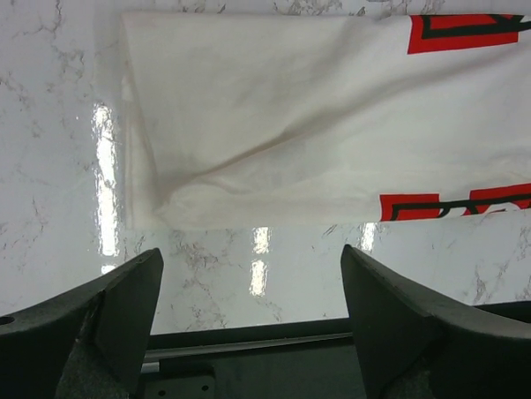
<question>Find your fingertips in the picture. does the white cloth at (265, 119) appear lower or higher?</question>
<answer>higher</answer>
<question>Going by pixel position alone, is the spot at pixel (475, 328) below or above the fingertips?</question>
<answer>below</answer>
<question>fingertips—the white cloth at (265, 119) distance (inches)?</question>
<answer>6.5</answer>
